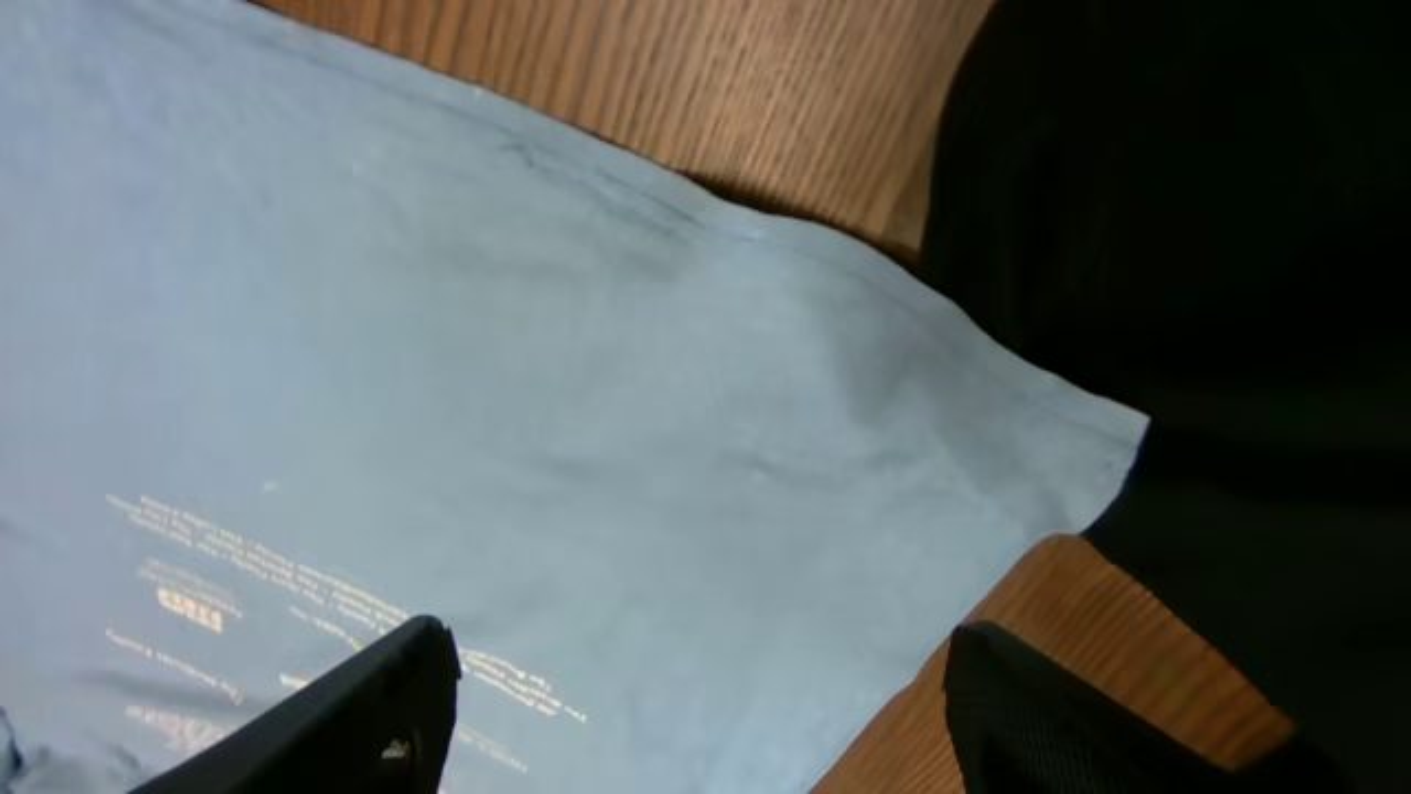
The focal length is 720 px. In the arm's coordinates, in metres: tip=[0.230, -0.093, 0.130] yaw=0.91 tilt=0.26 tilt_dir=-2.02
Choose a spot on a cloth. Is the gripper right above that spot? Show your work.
Cloth: pixel (433, 373)
Spot straight below the gripper: (820, 301)
Gap right in the picture: about -0.142 m
Gap up in the picture: about -0.045 m
Picture right, in the arm's axes = (cos(yaw), sin(yaw)) = (cos(0.91), sin(0.91)) = (0.614, 0.790)
Picture up, in the arm's axes = (-sin(yaw), cos(yaw)) = (-0.790, 0.614)
Move = gap right * picture right + gap up * picture up = -0.142 * (0.614, 0.790) + (-0.045) * (-0.790, 0.614) = (-0.052, -0.140) m
Goal = tip + move = (0.230, -0.093) + (-0.052, -0.140) = (0.178, -0.233) m
Distance to move = sqrt((-0.052)^2 + (-0.140)^2) = 0.149 m
Lined up (within 0.02 m)? 0.149 >= 0.02, so no
